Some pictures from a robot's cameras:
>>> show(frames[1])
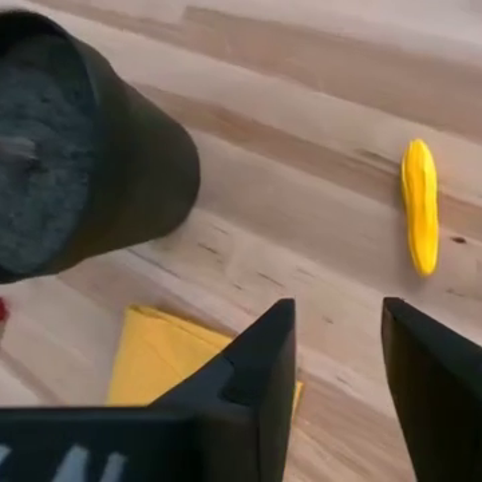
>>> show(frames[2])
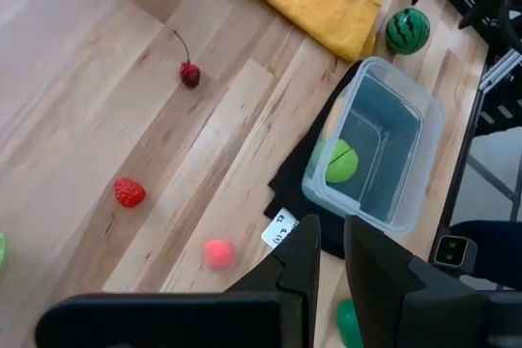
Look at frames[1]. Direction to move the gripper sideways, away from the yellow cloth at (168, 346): right.
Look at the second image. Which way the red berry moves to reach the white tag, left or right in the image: right.
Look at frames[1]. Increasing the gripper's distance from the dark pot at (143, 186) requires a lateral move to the right.
